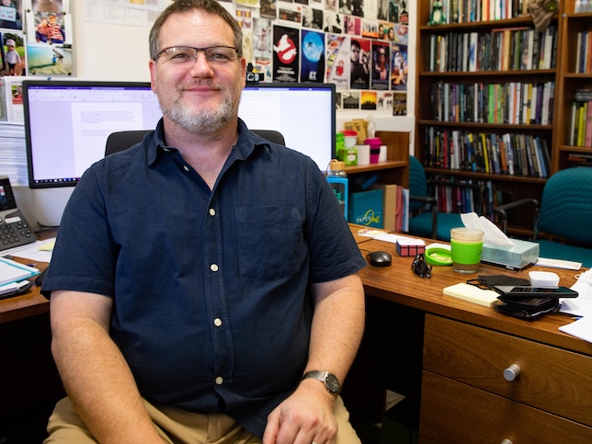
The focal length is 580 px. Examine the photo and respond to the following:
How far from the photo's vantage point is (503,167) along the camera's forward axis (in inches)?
151

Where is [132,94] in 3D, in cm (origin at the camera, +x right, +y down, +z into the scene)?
(-54, -43, 196)

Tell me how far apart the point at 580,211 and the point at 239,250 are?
87.1 inches

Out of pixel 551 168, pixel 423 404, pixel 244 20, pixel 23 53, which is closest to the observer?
pixel 423 404

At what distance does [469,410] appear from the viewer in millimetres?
1366

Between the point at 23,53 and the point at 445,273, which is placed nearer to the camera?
the point at 445,273

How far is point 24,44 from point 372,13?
86.1 inches

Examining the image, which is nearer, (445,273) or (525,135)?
(445,273)

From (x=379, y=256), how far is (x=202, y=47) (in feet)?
2.50

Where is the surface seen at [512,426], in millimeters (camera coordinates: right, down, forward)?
(486, 460, 1292)

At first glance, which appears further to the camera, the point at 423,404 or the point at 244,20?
the point at 244,20

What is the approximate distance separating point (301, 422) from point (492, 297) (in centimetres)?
56

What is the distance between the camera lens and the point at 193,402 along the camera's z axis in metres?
1.19

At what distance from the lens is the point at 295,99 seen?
230 centimetres

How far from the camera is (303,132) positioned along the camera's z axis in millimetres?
2352

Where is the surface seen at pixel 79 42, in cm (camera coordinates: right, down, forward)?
(-81, -67, 219)

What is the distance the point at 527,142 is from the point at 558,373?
110 inches

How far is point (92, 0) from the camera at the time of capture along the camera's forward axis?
2.21m

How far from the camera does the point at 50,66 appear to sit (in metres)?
2.11

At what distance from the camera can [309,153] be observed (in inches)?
93.9

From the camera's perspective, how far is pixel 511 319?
1.26 metres

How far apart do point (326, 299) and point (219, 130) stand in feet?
1.51

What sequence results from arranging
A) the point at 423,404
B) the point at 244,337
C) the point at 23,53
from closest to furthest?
the point at 244,337 → the point at 423,404 → the point at 23,53
